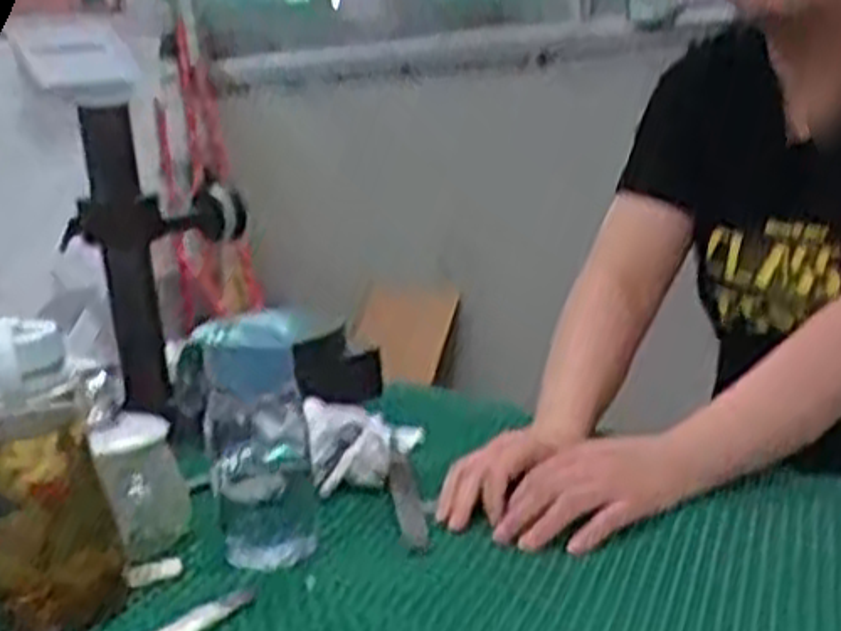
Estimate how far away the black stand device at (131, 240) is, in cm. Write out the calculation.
Edges: (80, 106), (171, 418)
Real size ≈ 27.7 cm
Size in the image = √((171 - 80)² + (418 - 106)²) = 325 px
Focal length ≈ 1150 px
Depth = focal length · real size / size in the image = 1150 · 27.7 / 325 = 98.0 cm
